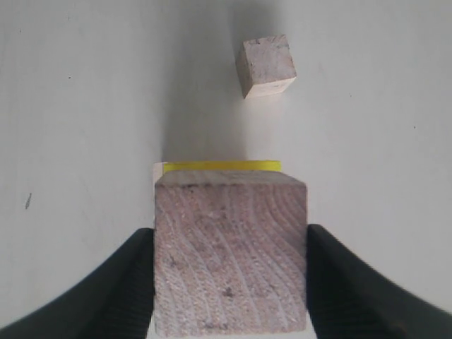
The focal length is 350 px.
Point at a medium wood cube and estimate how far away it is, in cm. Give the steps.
Position in the image: (264, 63)
Edge pixels: (237, 72), (293, 61)
Apparent size = sqrt((293 - 237)^2 + (72 - 61)^2) = 57 px
Actual size: about 5.2 cm
Distance = focal length * actual size / apparent size = 350 * 5.2 / 57 = 31.9 cm
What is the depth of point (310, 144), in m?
0.330
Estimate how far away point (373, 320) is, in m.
0.067
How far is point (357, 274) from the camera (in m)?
0.082
